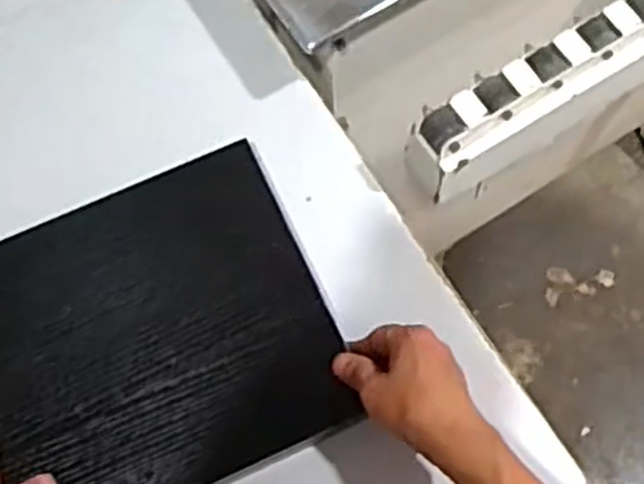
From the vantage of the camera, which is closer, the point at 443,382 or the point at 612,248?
the point at 443,382

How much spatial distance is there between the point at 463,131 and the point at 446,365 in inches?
7.34

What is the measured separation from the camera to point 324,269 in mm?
701

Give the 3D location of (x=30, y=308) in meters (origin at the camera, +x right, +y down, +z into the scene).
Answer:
(-0.224, 0.052, 0.639)

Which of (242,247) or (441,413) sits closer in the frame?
(441,413)

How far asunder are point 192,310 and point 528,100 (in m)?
0.310

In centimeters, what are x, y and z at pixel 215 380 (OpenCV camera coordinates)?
(-8.2, 10.7, 63.2)

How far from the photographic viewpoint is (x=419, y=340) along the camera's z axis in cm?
58.2

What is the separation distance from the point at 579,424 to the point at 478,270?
0.347m

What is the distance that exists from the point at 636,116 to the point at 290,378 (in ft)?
3.744

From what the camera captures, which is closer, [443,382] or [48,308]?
[443,382]

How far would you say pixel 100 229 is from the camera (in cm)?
67.1

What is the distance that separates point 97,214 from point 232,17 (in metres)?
0.242

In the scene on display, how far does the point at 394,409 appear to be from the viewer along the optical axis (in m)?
0.544

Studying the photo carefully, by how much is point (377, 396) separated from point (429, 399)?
0.037 metres

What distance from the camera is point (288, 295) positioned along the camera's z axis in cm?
65.0

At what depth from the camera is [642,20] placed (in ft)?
2.200

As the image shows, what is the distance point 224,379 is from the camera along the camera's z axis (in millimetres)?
632

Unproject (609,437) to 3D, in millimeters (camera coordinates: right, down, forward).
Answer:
(537, 366, 1514)

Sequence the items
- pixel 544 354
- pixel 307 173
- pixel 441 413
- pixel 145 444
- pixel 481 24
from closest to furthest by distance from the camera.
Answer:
pixel 441 413, pixel 145 444, pixel 307 173, pixel 481 24, pixel 544 354

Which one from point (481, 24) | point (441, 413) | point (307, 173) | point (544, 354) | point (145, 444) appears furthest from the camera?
point (544, 354)

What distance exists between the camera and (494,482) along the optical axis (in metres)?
0.501

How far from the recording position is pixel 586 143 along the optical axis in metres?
1.434
